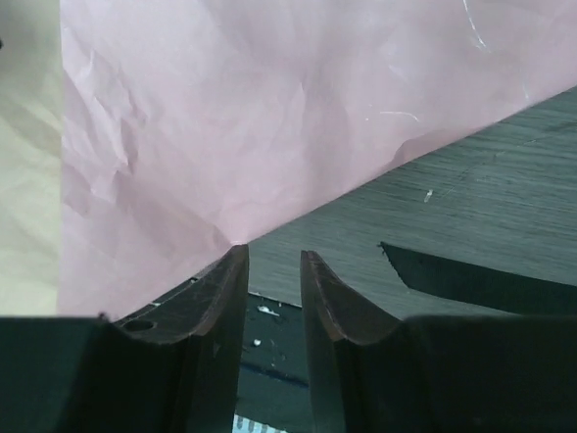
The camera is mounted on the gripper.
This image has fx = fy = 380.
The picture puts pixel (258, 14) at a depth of 22.9 centimetres.
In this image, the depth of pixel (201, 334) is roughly 6.7 centimetres.
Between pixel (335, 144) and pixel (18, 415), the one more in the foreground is pixel (18, 415).
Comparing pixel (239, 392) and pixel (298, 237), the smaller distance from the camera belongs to pixel (298, 237).
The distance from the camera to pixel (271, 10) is 22.7 centimetres.
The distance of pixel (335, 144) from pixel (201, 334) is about 18.7 centimetres.
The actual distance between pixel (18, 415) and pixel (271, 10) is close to 24.2 centimetres.
